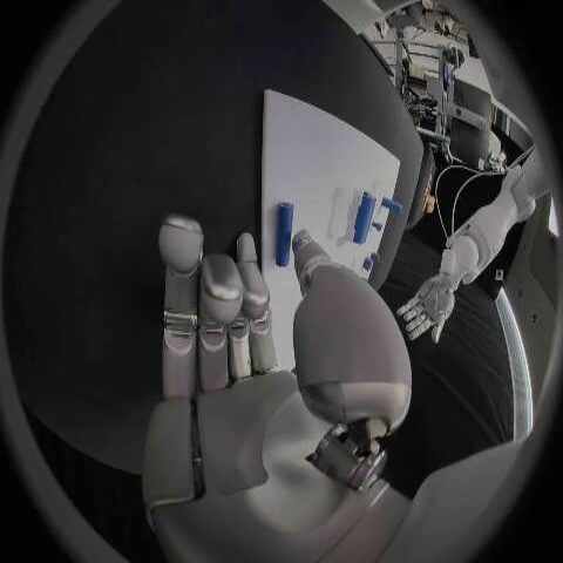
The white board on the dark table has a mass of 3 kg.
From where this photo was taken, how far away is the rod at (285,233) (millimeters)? 141 mm
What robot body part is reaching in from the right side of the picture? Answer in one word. Arm
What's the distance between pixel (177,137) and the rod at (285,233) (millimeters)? 107 mm
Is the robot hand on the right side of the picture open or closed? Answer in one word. Open
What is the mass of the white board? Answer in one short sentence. The white board has a mass of 3 kg.
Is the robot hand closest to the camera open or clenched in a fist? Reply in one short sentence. The hand is open, with its fingers extended.
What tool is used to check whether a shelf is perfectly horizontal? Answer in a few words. A spirit level
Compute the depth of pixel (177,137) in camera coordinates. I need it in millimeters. 75 mm
